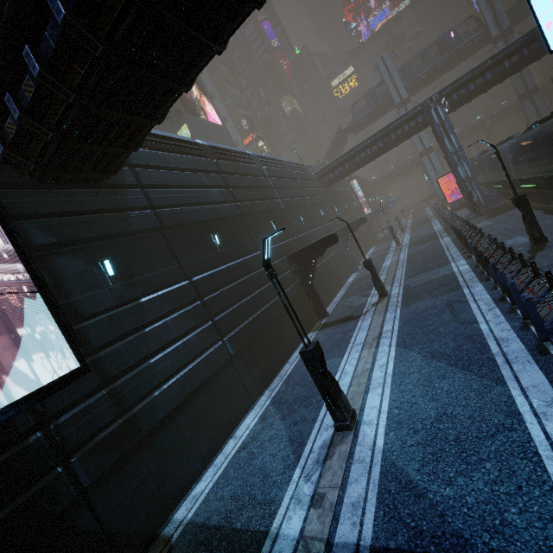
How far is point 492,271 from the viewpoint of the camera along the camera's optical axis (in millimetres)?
10281

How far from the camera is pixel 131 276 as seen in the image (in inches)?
376

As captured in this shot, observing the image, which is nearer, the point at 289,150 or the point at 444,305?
the point at 444,305

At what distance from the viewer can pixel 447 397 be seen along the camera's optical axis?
6.92 m

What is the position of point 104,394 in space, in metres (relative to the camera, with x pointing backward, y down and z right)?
(-7.43, 3.17, -4.61)

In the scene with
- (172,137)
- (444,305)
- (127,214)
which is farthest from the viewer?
(172,137)

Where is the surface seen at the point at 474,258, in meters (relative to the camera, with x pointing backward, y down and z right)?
(-15.38, -0.98, 11.03)

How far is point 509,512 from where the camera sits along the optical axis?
419 cm

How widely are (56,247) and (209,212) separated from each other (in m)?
7.07

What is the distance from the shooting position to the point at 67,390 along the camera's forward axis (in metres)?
6.84

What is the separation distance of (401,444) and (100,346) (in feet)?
26.8

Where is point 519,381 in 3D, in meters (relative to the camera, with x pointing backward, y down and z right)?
(-6.33, 2.40, 5.57)

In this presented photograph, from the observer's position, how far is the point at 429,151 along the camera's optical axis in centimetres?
4684

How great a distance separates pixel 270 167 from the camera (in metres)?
24.3

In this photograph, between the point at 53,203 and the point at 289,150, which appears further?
the point at 289,150

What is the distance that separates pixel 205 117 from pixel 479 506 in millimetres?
51836

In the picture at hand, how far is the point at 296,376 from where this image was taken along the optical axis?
12.3 metres

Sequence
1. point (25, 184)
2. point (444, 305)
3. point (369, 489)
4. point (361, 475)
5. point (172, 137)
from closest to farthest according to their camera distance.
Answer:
point (369, 489)
point (361, 475)
point (25, 184)
point (444, 305)
point (172, 137)

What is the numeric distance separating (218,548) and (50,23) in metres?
11.3

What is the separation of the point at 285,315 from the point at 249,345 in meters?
3.96

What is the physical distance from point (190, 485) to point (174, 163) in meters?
12.9

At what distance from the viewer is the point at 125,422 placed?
24.8 feet

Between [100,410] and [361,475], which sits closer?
[361,475]
